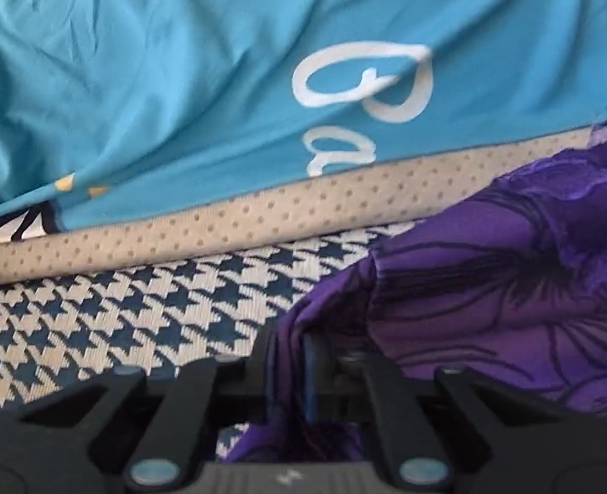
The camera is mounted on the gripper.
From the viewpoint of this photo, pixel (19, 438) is 62 mm away.
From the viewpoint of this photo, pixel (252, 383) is 98 mm away.
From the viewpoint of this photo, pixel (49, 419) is 74 mm away.
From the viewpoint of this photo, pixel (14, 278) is 231 mm away.
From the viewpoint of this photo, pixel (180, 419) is 75 mm away.
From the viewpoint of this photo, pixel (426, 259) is 152 mm away.
